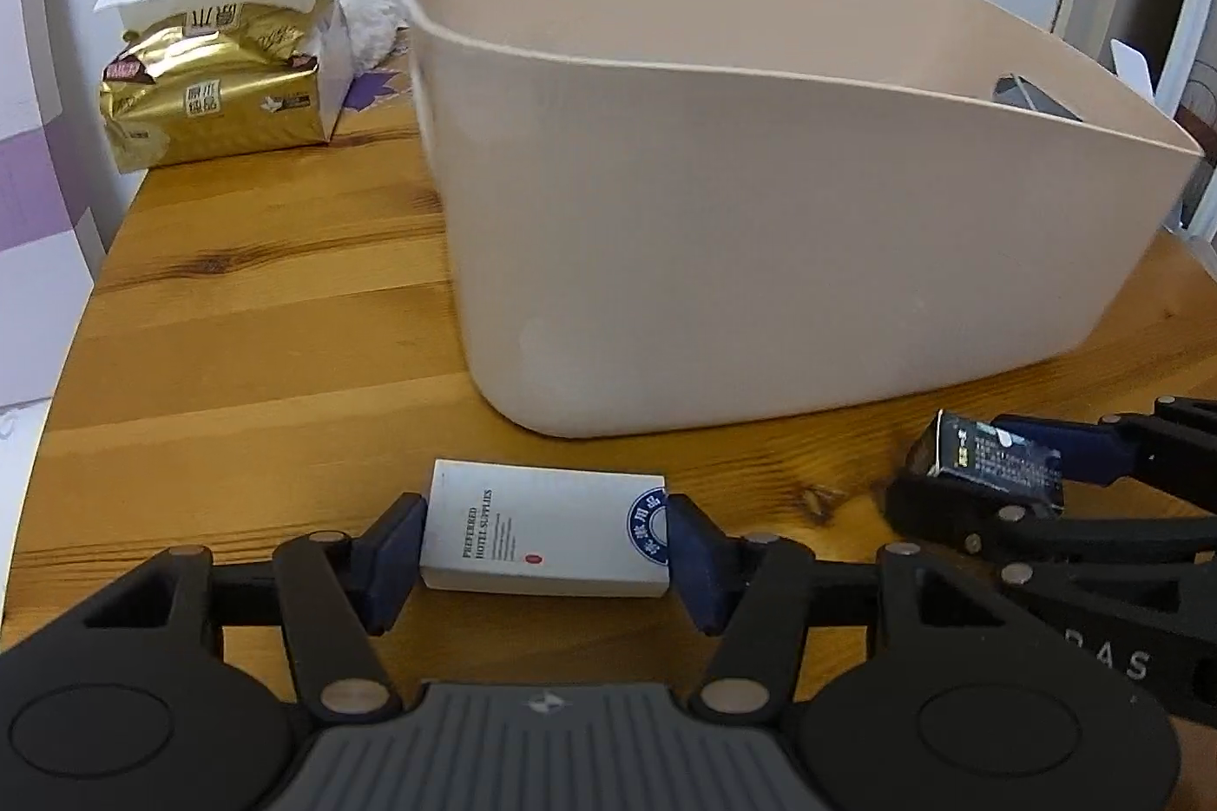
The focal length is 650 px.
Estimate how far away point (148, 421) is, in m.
0.19
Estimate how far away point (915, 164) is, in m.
0.12
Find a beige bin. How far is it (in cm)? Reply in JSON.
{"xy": [735, 176], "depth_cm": 11.6}
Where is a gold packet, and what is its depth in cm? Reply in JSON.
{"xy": [233, 78], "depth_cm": 29.2}
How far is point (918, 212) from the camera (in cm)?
12.6
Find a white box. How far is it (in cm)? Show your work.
Pixel: (503, 528)
Edge pixels: (543, 594), (552, 469)
Size in pixels = sqrt((552 - 543)^2 + (594 - 469)^2) = 125 px
Real size: about 2.9 cm
Distance = focal length * real size / size in pixels = 650 * 2.9 / 125 = 15.1 cm
